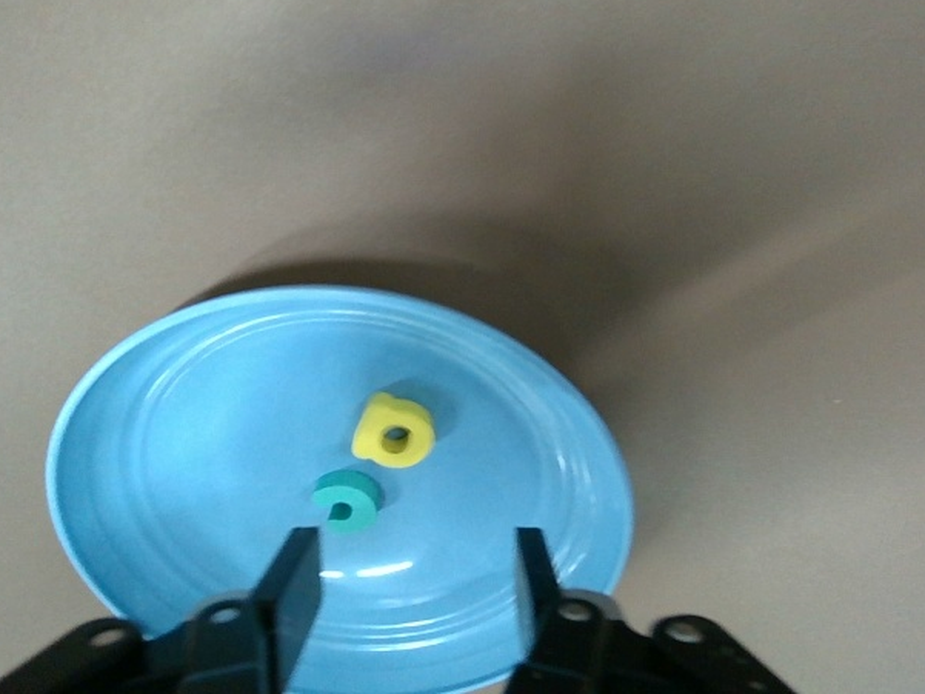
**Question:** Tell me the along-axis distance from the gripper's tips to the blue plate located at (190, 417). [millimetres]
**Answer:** 38mm

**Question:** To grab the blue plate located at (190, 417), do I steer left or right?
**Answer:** Left

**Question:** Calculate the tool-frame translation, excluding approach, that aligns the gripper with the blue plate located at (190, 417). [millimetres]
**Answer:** 78mm left; 30mm up

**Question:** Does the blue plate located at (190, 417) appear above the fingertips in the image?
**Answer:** Yes

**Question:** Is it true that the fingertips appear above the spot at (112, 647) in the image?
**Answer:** Yes

